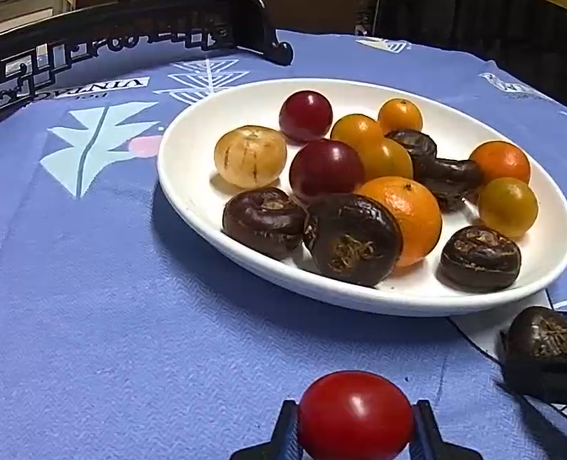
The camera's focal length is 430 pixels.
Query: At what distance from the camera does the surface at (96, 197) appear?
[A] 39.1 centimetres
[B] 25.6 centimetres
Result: B
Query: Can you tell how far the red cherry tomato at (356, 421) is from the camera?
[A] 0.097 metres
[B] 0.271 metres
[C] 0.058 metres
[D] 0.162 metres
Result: A
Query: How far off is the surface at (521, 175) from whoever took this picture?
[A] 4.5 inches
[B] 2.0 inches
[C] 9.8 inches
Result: C
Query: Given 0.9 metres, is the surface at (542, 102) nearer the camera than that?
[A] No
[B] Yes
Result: B
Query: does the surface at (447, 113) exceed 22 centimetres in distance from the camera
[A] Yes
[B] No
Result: A
